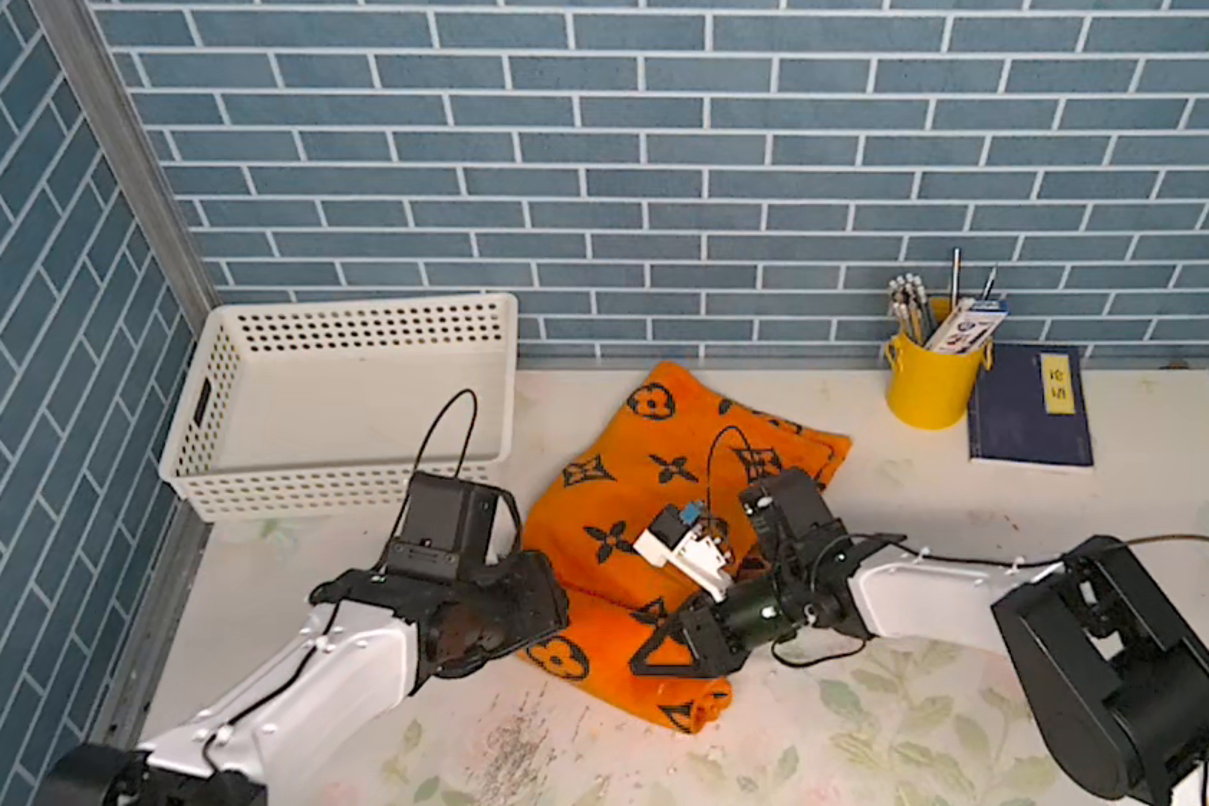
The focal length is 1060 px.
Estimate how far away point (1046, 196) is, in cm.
109.3
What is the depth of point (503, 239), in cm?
113.0
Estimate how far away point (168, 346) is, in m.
1.139
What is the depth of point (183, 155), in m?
1.056
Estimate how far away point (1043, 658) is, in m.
0.587
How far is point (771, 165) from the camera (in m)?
1.062
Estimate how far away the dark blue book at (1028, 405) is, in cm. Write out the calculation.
Actual size ≈ 13.8 cm
Endpoints: (967, 405), (1089, 405)
Apparent size = 1089 − 967 = 122 px
Depth = focal length × actual size ÷ apparent size = 1060 × 13.8 ÷ 122 = 119.9 cm
